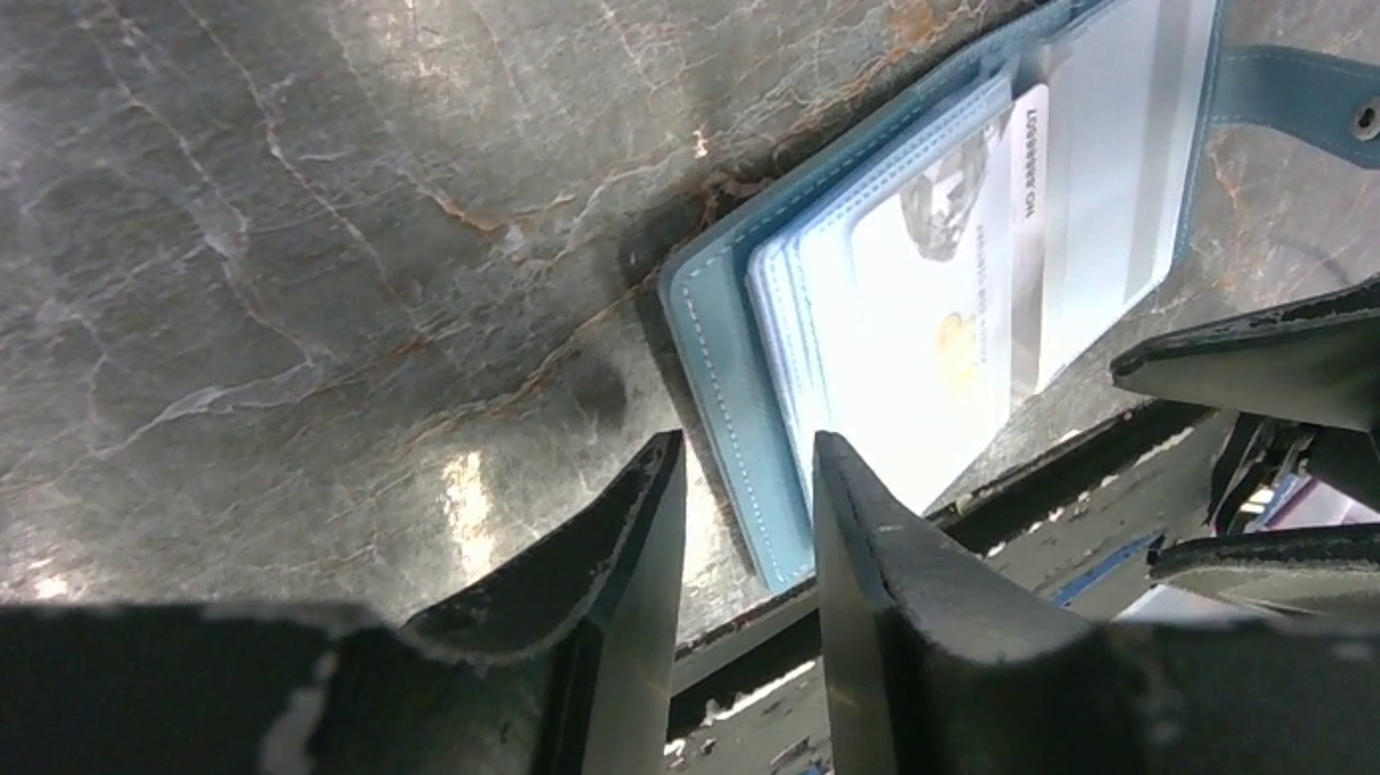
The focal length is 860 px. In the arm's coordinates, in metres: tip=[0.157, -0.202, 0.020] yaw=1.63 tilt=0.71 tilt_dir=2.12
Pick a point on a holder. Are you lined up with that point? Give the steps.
Holder: at (728, 361)
Going straight down, the gripper lands at: (723, 429)
Gap right in the picture ≈ 0.001 m
Gap up in the picture ≈ 0.015 m
Picture right, in the arm's axes = (cos(yaw), sin(yaw)) = (cos(1.63), sin(1.63)) = (-0.059, 0.998)
Picture up, in the arm's axes = (-sin(yaw), cos(yaw)) = (-0.998, -0.059)
Move = gap right * picture right + gap up * picture up = 0.001 * (-0.059, 0.998) + 0.015 * (-0.998, -0.059) = (-0.015, 0.000) m
Target = tip + move = (0.157, -0.202) + (-0.015, 0.000) = (0.142, -0.202) m
Length of the move = sqrt((-0.015)^2 + 0.000^2) = 0.015 m
Lined up (within 0.02 m)? 0.015 < 0.02, so yes
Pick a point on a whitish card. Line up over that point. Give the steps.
Whitish card: at (907, 292)
Going straight down, the gripper lands at: (723, 429)
Gap right in the picture ≈ 0.038 m
Gap up in the picture ≈ 0.019 m
Picture right, in the arm's axes = (cos(yaw), sin(yaw)) = (cos(1.63), sin(1.63)) = (-0.059, 0.998)
Picture up, in the arm's axes = (-sin(yaw), cos(yaw)) = (-0.998, -0.059)
Move = gap right * picture right + gap up * picture up = 0.038 * (-0.059, 0.998) + 0.019 * (-0.998, -0.059) = (-0.021, 0.037) m
Target = tip + move = (0.157, -0.202) + (-0.021, 0.037) = (0.136, -0.165) m
Length of the move = sqrt((-0.021)^2 + 0.037^2) = 0.043 m
Lined up already (within 0.02 m)? 0.043 >= 0.02, so no
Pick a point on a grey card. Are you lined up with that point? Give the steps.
Grey card: at (1125, 123)
Going straight down, the gripper lands at: (723, 429)
Gap right in the picture ≈ 0.107 m
Gap up in the picture ≈ 0.037 m
Picture right, in the arm's axes = (cos(yaw), sin(yaw)) = (cos(1.63), sin(1.63)) = (-0.059, 0.998)
Picture up, in the arm's axes = (-sin(yaw), cos(yaw)) = (-0.998, -0.059)
Move = gap right * picture right + gap up * picture up = 0.107 * (-0.059, 0.998) + 0.037 * (-0.998, -0.059) = (-0.043, 0.105) m
Target = tip + move = (0.157, -0.202) + (-0.043, 0.105) = (0.114, -0.097) m
Length of the move = sqrt((-0.043)^2 + 0.105^2) = 0.113 m
Lined up (within 0.02 m)? 0.113 >= 0.02, so no
